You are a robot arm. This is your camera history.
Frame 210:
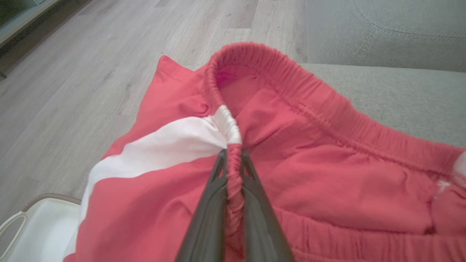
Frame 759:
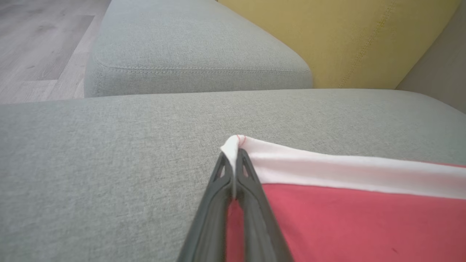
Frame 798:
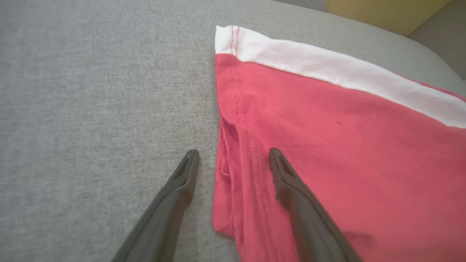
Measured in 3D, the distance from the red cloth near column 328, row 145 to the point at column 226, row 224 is 80 millimetres.
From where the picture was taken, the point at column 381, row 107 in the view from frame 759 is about 276 millimetres away.
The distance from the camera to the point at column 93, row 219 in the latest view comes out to 78 millimetres.
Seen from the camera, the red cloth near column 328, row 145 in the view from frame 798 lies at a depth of 115 millimetres.
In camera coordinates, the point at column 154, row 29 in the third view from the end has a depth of 1048 millimetres.
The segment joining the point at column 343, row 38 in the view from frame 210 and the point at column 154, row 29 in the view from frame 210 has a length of 1093 millimetres.
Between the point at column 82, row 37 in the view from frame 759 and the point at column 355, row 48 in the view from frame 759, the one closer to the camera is the point at column 355, row 48 in the view from frame 759.
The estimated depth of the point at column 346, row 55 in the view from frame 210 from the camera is 332 millimetres.
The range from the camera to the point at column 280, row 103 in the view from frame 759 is 228 millimetres.
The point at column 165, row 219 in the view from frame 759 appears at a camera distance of 99 millimetres.
